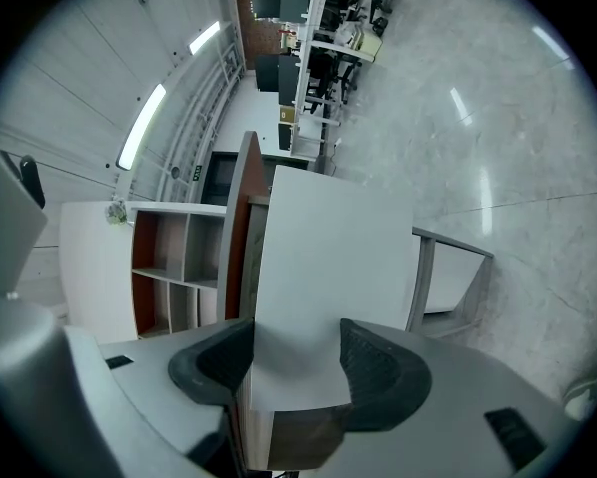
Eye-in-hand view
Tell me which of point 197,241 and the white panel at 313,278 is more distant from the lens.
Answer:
Point 197,241.
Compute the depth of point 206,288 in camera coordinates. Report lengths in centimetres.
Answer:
About 44.2 centimetres from the camera.
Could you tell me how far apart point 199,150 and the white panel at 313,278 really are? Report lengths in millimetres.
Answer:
I'd say 3954 millimetres.
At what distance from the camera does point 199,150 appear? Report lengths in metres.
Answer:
Roughly 2.704 metres from the viewpoint.
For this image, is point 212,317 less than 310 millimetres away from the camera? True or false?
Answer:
False.
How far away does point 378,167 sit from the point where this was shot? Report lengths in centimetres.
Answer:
Looks like 106.0 centimetres.
